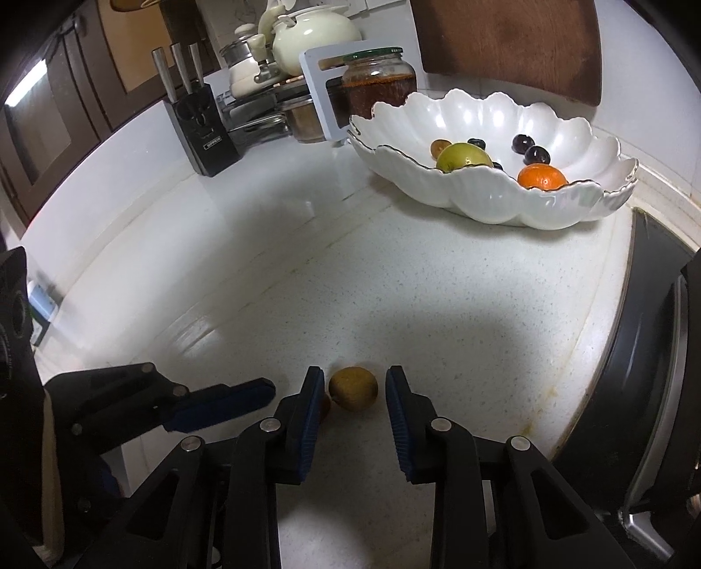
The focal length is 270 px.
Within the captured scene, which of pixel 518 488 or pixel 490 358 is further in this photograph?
pixel 490 358

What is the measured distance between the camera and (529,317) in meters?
0.135

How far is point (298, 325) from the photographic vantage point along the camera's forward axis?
0.171 meters

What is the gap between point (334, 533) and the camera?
0.295ft

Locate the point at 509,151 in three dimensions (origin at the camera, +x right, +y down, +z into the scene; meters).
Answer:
(0.187, -0.181, 0.250)

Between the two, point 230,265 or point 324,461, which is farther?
point 230,265

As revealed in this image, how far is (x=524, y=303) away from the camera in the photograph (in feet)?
0.464

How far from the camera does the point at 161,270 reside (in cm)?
27.7

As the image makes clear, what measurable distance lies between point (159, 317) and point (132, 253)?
270mm

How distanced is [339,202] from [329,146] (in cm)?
20.5

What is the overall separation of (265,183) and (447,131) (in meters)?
0.261

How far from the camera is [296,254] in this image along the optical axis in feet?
0.719

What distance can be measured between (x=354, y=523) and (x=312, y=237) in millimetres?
212

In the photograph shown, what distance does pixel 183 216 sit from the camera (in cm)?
37.4

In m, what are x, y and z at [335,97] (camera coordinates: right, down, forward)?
(-0.028, -0.300, 0.315)

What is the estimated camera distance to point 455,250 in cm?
18.1

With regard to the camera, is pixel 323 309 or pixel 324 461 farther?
pixel 323 309

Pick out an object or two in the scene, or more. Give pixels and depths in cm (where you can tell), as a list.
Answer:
- brown round fruit (353, 388): 11.8 cm
- white scalloped bowl (503, 196): 12.7 cm
- green fruit (462, 157): 17.1 cm
- knife block (201, 127): 40.3 cm
- stove (635, 372)
